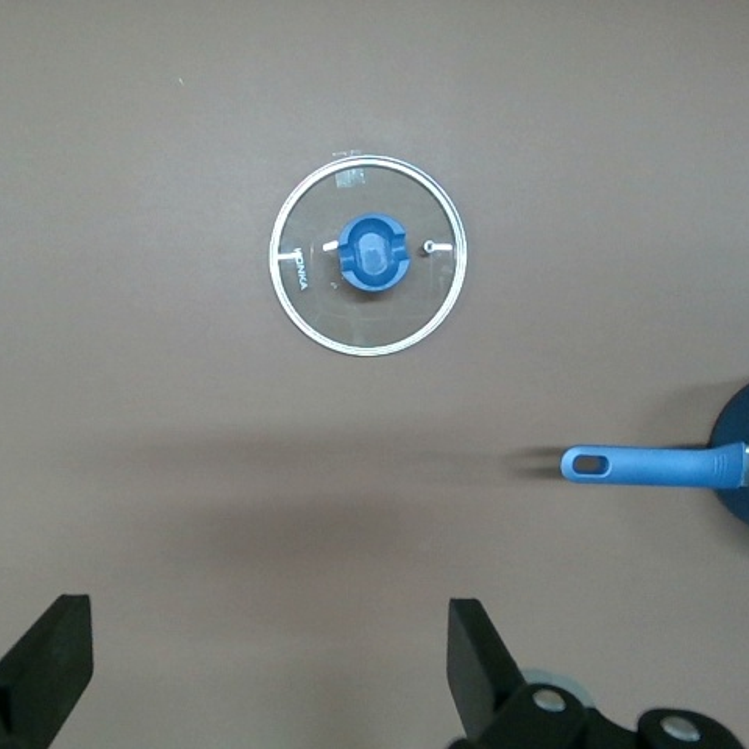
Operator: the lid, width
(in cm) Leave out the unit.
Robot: 17.1
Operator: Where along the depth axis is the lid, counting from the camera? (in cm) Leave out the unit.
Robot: 48.0
